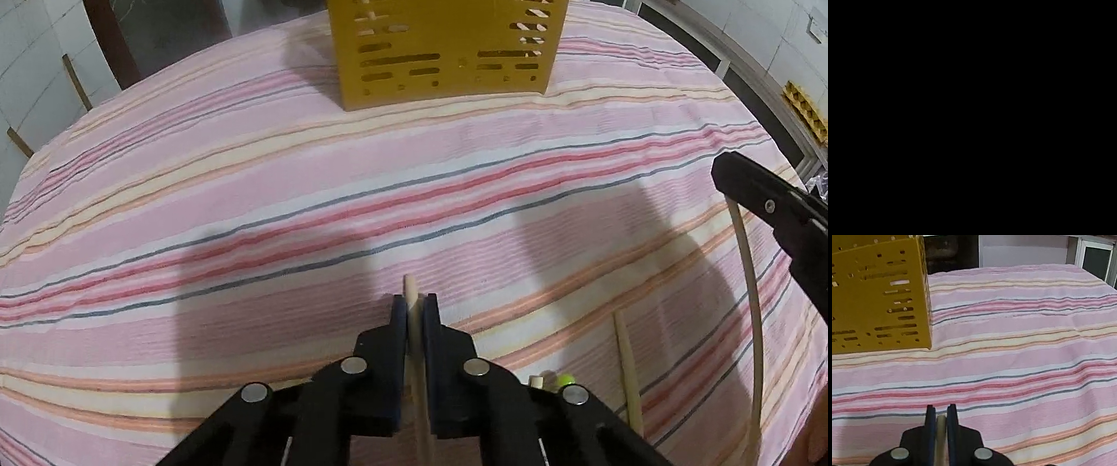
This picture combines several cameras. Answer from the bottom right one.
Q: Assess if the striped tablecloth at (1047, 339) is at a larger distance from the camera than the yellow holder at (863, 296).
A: yep
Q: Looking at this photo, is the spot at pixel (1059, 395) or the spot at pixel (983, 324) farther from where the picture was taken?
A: the spot at pixel (983, 324)
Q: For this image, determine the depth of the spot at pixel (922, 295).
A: 21.9cm
